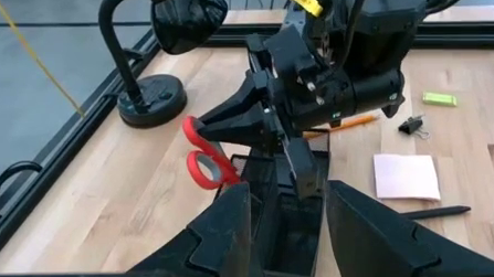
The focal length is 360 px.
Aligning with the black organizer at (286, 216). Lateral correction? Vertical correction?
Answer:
33 mm right and 201 mm down
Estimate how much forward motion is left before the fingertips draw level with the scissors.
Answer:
About 219 mm
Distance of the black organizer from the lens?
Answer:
About 452 mm
